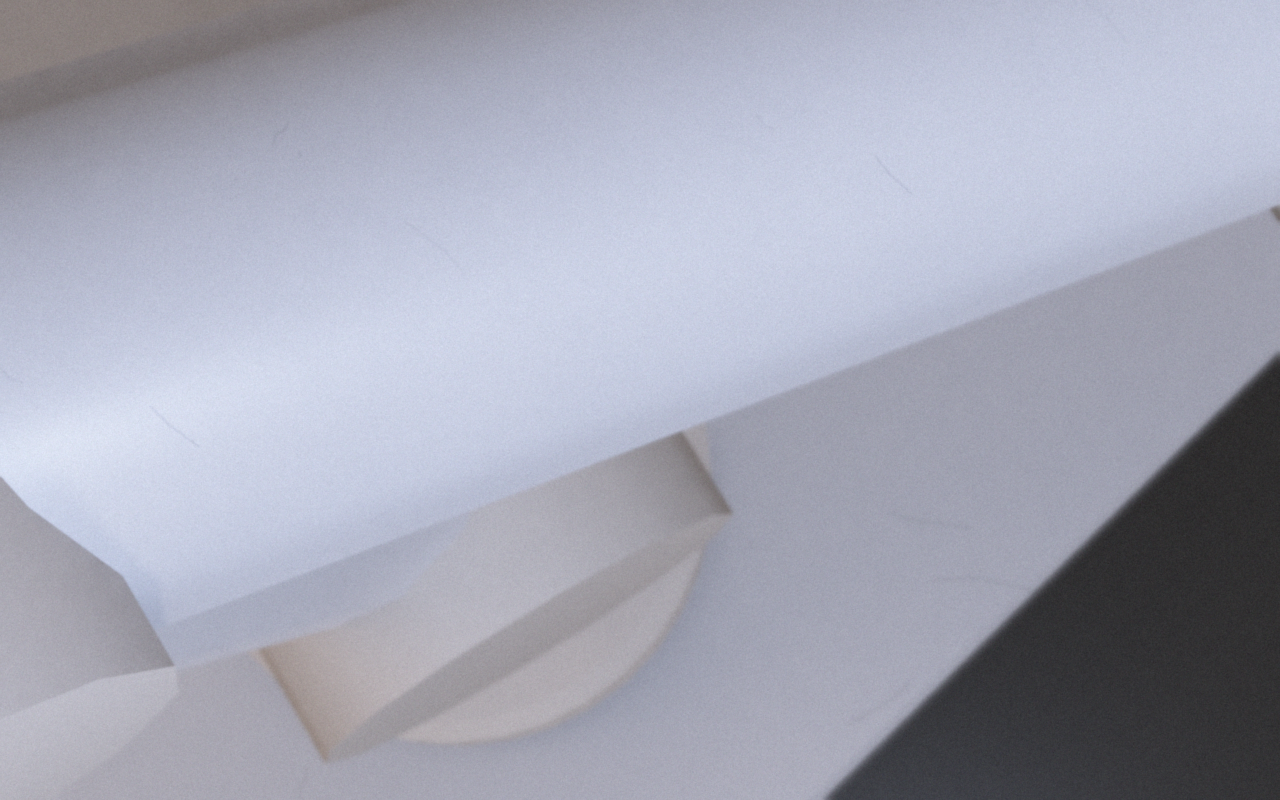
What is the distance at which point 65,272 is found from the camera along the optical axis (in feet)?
0.844

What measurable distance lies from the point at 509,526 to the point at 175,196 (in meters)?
0.151

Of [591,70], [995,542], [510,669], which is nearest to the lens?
[591,70]

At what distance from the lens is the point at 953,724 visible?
4.151ft

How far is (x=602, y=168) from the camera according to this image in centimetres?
27.6

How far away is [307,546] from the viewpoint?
280mm

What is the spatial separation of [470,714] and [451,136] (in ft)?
0.846

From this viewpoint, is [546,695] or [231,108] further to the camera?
[546,695]

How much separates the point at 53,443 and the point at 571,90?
0.066 m

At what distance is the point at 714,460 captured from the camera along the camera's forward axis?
0.555 m

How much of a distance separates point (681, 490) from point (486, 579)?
39mm

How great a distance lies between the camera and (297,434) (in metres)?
0.267

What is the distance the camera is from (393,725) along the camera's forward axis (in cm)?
44.5

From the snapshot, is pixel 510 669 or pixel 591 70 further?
pixel 510 669

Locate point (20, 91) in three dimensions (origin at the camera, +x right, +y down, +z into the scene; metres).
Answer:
(-0.065, -0.032, 0.275)

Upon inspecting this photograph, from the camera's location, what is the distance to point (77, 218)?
0.259 m

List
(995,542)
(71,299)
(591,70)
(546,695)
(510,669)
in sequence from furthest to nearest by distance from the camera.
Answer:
(995,542) → (546,695) → (510,669) → (591,70) → (71,299)

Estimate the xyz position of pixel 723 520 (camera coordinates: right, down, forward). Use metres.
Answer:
(0.014, 0.021, 0.444)

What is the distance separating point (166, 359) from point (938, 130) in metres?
0.091

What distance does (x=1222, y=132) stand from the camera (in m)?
0.312

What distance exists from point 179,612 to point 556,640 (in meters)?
0.196

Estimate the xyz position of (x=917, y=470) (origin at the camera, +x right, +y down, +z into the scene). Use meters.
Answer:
(0.059, 0.015, 0.553)

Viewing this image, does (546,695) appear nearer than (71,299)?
No
